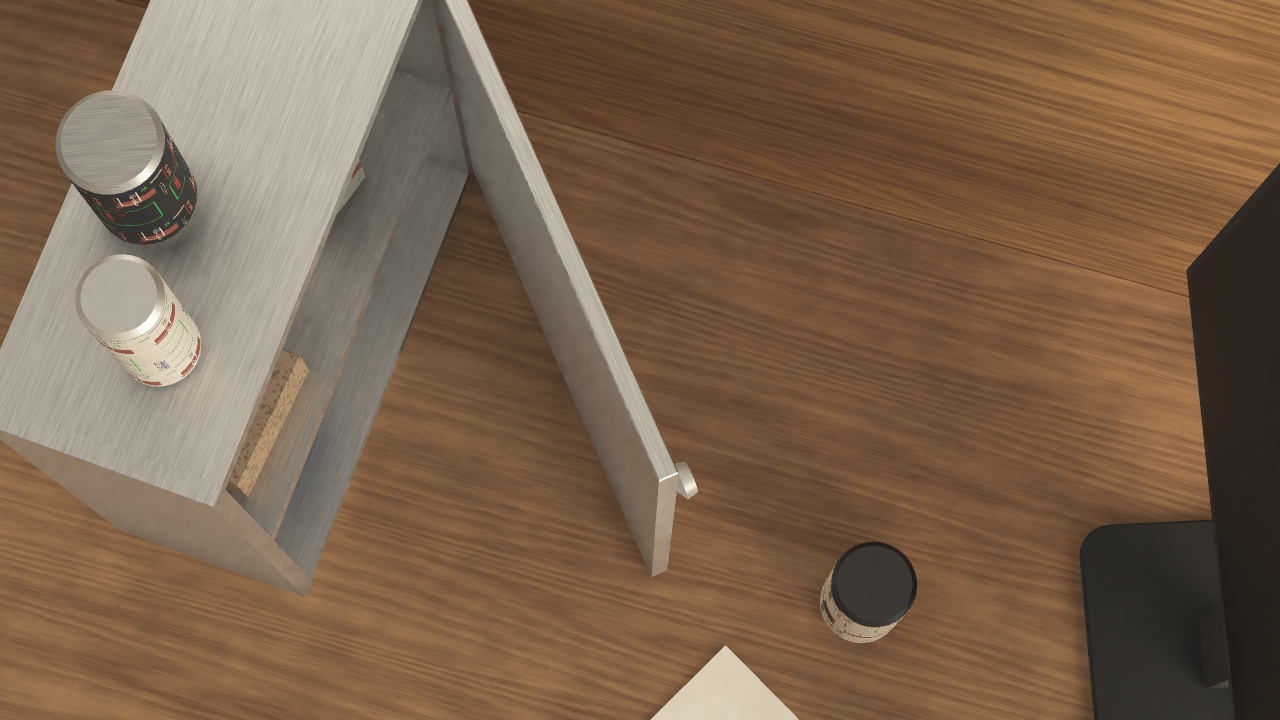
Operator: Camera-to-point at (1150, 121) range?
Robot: Around 2.03 m.
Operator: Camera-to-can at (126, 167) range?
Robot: Around 1.46 m.
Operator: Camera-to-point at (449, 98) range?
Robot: Around 1.84 m.
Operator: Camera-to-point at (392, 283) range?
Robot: Around 2.02 m.
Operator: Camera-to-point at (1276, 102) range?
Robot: Around 1.92 m.
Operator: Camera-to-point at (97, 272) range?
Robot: Around 1.43 m.
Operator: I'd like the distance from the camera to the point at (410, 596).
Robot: Around 1.98 m.
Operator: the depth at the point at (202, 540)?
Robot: Around 1.80 m.
